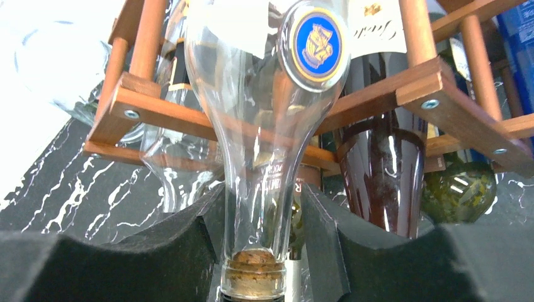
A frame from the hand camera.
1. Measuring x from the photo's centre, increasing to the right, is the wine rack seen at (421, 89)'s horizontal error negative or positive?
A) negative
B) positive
B)
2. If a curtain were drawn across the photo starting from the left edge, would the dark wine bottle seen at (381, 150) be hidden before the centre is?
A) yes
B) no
B)
